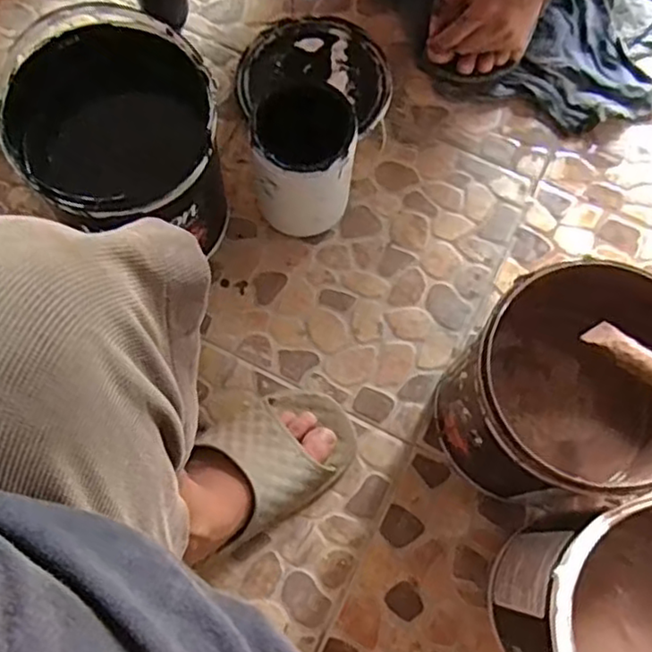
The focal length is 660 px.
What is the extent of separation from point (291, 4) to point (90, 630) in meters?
0.857

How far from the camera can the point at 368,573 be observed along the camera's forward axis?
2.050 ft

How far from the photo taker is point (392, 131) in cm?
80.3

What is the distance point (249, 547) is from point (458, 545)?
0.203 m

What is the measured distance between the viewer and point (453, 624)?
615 millimetres

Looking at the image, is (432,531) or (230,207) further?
(230,207)

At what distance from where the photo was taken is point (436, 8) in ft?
2.532

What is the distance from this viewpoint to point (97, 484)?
0.752ft

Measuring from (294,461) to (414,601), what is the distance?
0.579 ft

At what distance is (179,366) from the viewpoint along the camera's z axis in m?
0.314

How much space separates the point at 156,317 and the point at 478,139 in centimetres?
60.9

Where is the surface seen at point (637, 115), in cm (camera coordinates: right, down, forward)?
(36.5, -24.6, 81.8)

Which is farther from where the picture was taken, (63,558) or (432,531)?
(432,531)

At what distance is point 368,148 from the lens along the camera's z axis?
0.793 meters

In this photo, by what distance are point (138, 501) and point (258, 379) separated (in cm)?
43.1

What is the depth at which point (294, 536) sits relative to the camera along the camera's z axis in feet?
2.075

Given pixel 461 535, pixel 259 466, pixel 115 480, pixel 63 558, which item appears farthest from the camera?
pixel 461 535

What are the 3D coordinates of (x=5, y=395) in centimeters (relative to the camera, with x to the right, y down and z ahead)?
(-10.2, 2.2, 20.3)

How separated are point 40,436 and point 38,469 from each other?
0.037ft

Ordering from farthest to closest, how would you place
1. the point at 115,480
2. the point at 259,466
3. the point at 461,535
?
the point at 461,535 > the point at 259,466 > the point at 115,480

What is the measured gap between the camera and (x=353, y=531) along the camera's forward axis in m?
0.638

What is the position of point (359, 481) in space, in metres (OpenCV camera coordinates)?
(0.033, 0.155, 0.653)

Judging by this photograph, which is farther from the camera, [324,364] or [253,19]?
[253,19]
